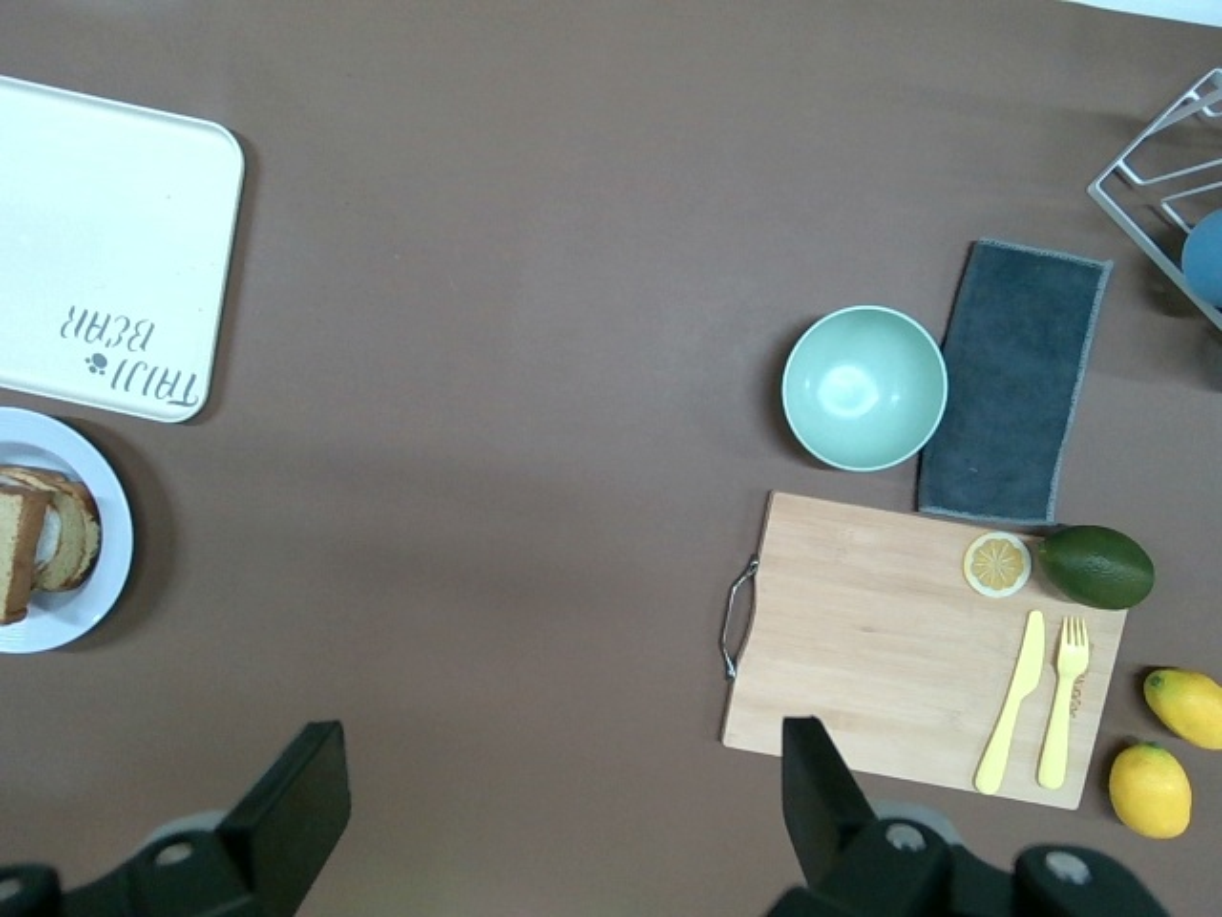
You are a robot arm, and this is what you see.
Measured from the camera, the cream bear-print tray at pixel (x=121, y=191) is 25.4 inches away.
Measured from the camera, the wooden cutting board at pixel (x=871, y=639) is 25.7 inches away.
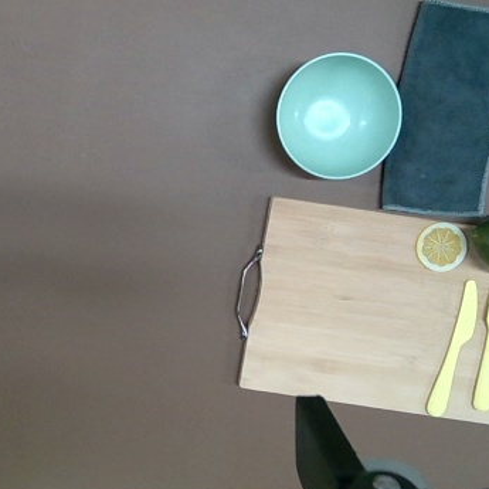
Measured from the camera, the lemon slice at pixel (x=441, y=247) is 25.0 inches away.
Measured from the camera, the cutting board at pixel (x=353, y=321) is 25.6 inches away.
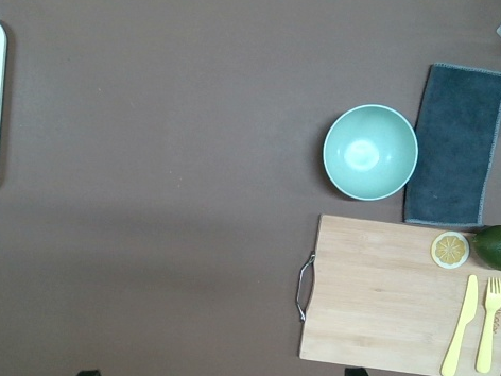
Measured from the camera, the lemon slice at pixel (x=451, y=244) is 24.7 inches away.
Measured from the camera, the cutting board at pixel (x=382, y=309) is 25.4 inches away.
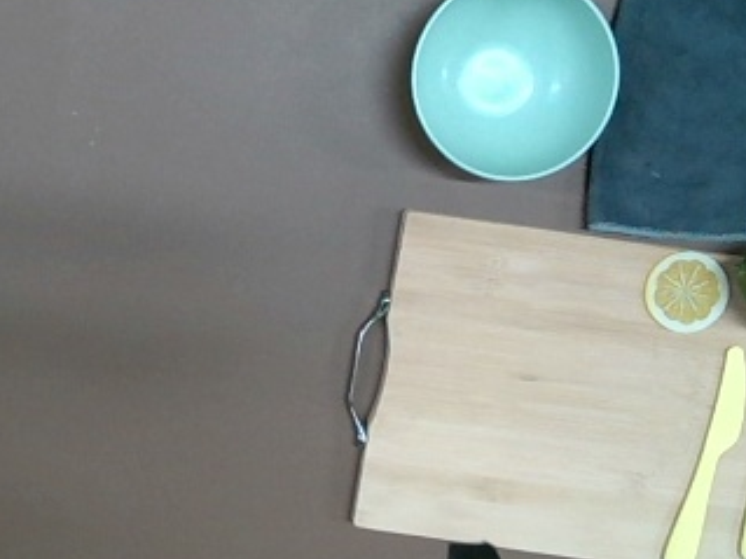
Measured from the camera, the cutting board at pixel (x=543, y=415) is 25.5 inches away.
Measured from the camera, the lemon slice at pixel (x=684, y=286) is 24.8 inches away.
